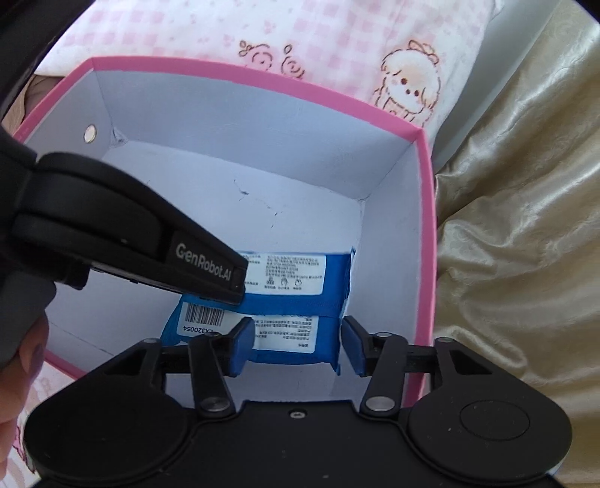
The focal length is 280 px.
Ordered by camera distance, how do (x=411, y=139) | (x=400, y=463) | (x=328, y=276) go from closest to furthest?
1. (x=400, y=463)
2. (x=328, y=276)
3. (x=411, y=139)

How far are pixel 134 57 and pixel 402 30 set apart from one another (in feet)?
0.914

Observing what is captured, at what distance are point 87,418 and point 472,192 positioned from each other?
0.595 meters

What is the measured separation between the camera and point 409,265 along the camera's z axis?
150mm

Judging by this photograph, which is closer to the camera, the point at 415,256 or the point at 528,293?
the point at 415,256

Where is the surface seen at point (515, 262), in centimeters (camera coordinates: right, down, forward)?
(38.6, 0.4, 38.3)

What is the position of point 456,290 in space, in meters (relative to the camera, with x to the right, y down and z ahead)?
(0.321, 0.061, 0.494)

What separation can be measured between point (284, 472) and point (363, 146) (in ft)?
0.690

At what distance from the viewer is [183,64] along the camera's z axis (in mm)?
154

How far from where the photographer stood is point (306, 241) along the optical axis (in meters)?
0.240

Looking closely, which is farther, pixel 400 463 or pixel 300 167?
pixel 300 167

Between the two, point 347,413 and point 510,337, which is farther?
point 510,337

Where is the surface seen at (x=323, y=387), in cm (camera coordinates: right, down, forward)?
(2.1, 9.7, 19.9)

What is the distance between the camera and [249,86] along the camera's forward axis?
6.63 inches

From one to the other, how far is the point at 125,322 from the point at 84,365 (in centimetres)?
5.4

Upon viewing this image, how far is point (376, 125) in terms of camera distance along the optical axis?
0.582ft

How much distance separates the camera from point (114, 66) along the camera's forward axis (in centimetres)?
15.0

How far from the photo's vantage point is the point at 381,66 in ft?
0.806

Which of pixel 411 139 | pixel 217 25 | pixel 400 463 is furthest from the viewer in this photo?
pixel 217 25

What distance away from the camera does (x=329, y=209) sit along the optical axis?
256 mm

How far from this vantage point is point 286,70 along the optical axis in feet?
0.796

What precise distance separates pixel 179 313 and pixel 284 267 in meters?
0.069

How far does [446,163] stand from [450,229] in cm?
12.5
